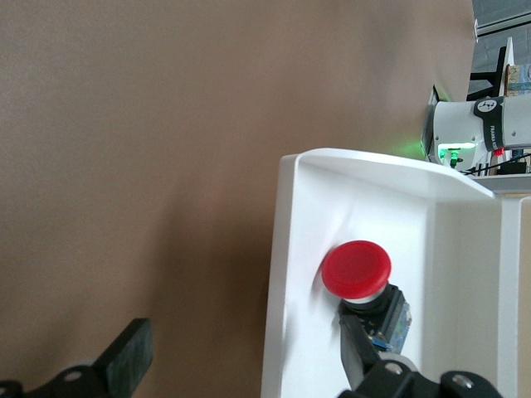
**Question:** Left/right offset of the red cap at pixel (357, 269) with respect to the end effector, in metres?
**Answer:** For the fingers to line up with the red cap at pixel (357, 269), the hand should shift 0.065 metres right.

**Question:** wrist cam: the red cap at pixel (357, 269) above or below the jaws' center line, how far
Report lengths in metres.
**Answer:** According to the wrist camera, the red cap at pixel (357, 269) sits relative to the claw's center line at 0.018 metres up.

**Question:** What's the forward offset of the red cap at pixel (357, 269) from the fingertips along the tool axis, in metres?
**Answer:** The fingertips would draw even with the red cap at pixel (357, 269) after a forward move of 0.035 metres.

